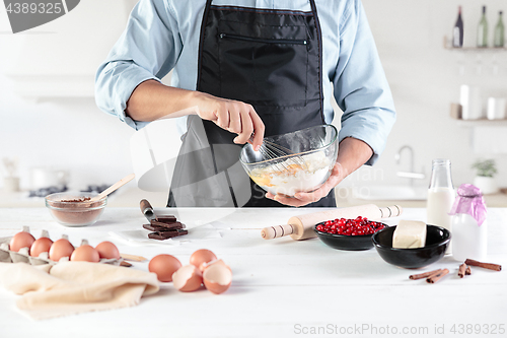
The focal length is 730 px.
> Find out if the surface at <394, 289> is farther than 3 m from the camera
no
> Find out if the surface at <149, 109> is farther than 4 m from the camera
no
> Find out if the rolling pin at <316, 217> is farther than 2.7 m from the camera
no
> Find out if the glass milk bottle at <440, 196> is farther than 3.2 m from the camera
no
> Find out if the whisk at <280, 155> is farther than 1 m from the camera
yes
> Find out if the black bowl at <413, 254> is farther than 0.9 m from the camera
yes
